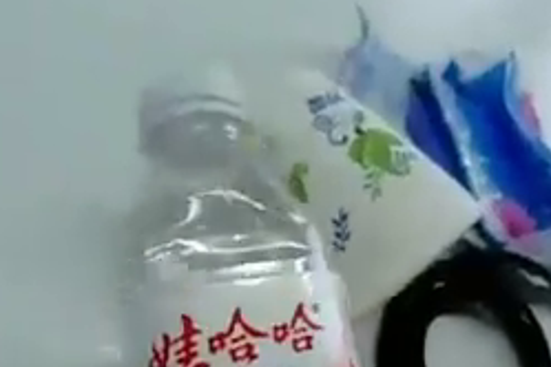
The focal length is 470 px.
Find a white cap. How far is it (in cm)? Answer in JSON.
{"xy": [209, 89], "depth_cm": 12.3}
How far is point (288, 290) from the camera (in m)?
0.092
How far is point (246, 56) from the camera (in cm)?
24.3
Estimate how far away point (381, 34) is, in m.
0.302
